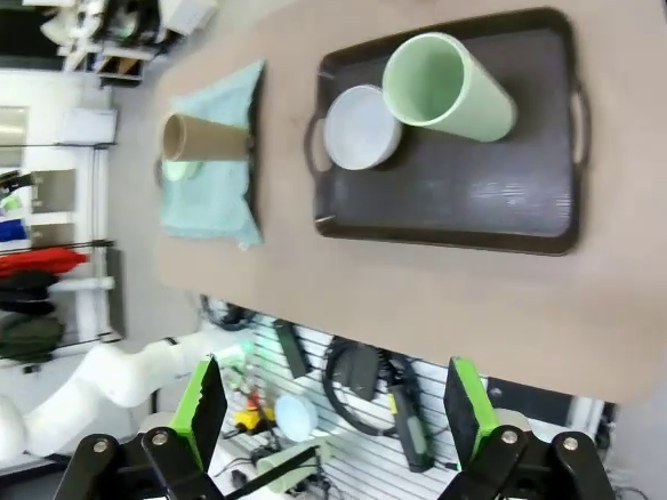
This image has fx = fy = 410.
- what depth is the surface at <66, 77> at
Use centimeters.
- ~354.8 cm
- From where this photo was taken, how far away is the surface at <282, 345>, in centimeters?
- ~95.6 cm
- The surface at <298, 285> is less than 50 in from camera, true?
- Yes
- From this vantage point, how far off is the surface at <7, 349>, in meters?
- ~3.108 m
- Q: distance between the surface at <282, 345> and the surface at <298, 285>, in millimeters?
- ~300 mm
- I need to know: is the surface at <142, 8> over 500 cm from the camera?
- No
